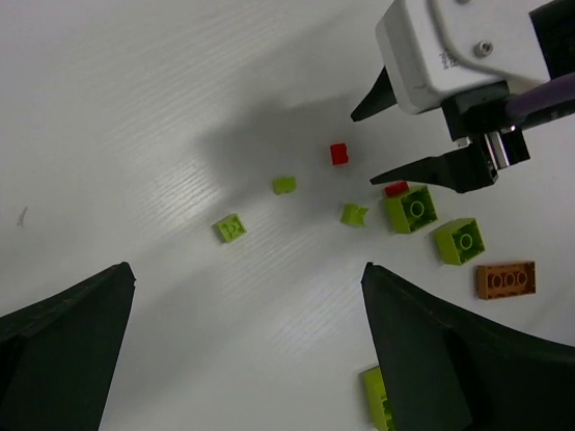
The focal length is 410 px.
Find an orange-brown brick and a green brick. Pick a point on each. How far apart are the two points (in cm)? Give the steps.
Orange-brown brick: at (511, 279), depth ≈ 38.4 cm
Green brick: at (460, 241), depth ≈ 34.5 cm
Offset across the image ≈ 7.8 cm
Depth offset = 38.4 - 34.5 = 3.9 cm
Distance = √(offset across the image² + depth offset²) = √(7.8² + 3.9²) = 8.7 cm
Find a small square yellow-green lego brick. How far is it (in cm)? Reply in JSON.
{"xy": [231, 229], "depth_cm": 29.1}
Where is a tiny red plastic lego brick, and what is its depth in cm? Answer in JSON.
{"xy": [337, 150], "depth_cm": 32.5}
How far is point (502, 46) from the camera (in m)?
0.139
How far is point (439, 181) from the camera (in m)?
0.236
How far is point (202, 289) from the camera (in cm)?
29.2
